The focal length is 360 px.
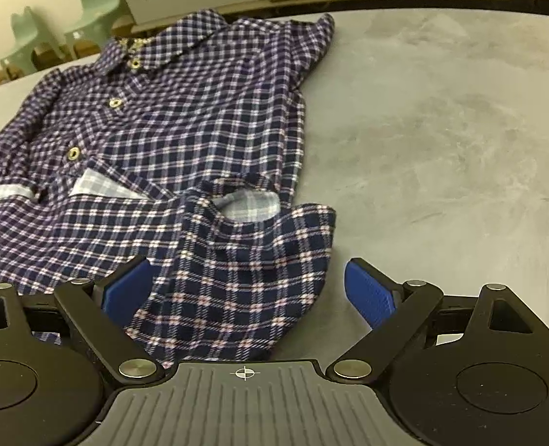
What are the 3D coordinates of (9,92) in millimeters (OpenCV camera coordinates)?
(-430, -204, 454)

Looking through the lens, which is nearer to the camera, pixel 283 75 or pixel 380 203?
pixel 380 203

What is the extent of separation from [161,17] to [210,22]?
121.3cm

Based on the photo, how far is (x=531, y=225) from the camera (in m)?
0.16

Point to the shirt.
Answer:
[232, 263]

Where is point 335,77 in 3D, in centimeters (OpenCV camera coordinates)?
(5.2, -11.9, 28.3)

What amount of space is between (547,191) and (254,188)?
0.595 ft

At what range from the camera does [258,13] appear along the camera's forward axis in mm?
1240

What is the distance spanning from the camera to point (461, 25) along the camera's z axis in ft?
0.97

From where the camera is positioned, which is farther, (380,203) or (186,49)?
(186,49)

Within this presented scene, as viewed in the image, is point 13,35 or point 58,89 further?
point 13,35

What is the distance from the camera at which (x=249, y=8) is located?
1.19 metres

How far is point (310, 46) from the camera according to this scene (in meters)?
0.29

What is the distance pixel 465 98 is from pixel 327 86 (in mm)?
111

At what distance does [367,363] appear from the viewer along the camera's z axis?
0.06 metres

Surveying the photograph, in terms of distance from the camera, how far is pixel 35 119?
34.6 cm

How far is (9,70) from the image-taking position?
1.90 meters

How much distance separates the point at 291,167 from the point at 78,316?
0.18m
